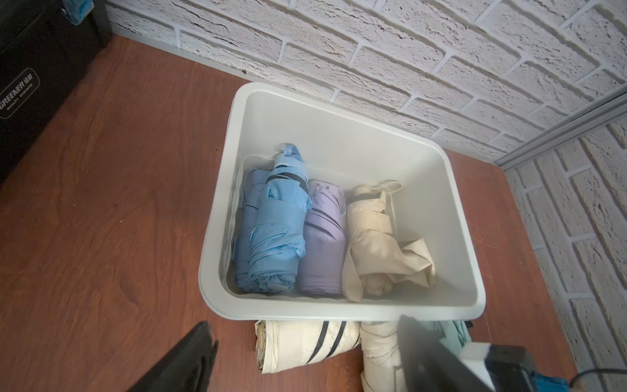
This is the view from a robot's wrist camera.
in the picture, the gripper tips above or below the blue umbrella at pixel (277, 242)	below
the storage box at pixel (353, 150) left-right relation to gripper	right
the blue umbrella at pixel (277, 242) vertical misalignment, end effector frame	down: 0.052 meters
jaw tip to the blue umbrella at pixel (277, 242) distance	0.140 meters
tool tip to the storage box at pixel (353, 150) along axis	0.259 meters
